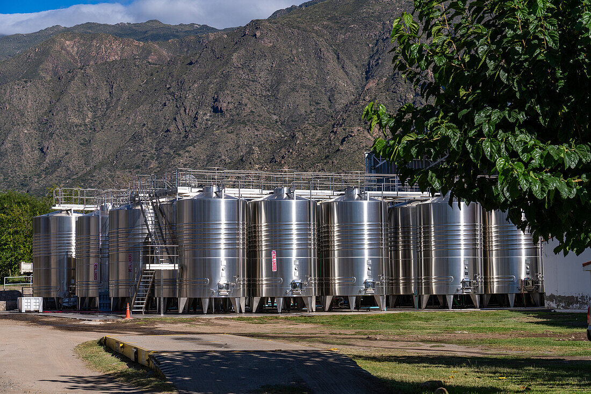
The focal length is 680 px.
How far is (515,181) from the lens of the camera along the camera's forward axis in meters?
8.13

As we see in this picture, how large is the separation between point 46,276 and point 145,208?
1339cm

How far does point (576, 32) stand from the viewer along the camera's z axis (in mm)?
9289

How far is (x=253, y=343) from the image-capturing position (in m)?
19.7

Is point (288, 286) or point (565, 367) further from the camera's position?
point (288, 286)

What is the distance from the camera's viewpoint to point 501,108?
9.53m

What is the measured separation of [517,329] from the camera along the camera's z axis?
28938 millimetres

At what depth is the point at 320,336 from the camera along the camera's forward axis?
1078 inches

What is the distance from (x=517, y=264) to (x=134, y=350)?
110ft

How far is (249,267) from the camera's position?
144 ft

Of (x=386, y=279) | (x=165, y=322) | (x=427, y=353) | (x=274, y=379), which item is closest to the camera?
(x=274, y=379)

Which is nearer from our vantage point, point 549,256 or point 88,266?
point 549,256

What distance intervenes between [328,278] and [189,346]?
1029 inches

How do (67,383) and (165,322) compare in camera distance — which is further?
(165,322)

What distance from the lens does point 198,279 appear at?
4175 cm

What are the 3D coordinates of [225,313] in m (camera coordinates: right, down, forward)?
(-4.38, 7.29, 42.50)

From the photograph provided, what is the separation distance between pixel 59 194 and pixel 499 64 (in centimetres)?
5467

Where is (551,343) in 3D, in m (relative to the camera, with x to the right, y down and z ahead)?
(8.41, 4.82, 22.33)

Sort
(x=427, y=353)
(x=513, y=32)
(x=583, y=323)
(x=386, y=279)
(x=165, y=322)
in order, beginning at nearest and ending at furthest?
(x=513, y=32)
(x=427, y=353)
(x=583, y=323)
(x=165, y=322)
(x=386, y=279)

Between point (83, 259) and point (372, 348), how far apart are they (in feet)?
112

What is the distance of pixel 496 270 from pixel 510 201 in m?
38.7

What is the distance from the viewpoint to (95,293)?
1967 inches

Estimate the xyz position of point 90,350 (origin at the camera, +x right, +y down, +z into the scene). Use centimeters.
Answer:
(-659, 492, 2186)
